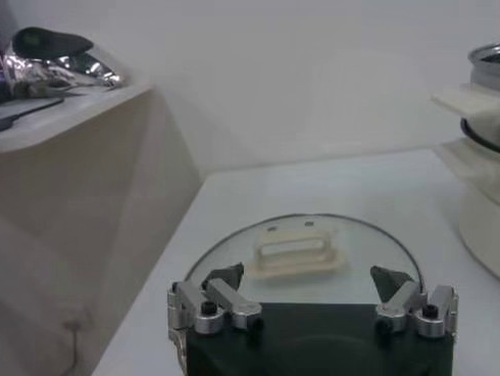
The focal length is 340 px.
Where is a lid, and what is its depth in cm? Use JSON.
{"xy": [308, 254], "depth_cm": 37.3}
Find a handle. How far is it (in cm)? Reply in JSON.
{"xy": [490, 107], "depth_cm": 27.4}
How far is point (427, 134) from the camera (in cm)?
68.4
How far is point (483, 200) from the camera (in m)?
0.35
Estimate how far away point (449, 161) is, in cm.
33.9
